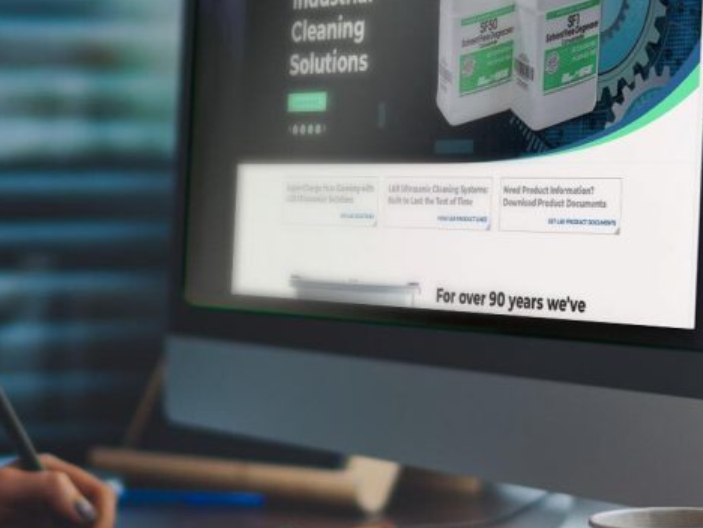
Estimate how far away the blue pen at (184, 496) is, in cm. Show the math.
Opposite edges: (120, 496), (266, 501)
Actual span parallel to the image plane ≈ 12.5 cm
Span in the image = √((266 - 120)² + (501 - 496)²) = 146 px
Focal length ≈ 1460 px
Depth = focal length · actual span / span in the image = 1460 · 12.5 / 146 = 125.0 cm
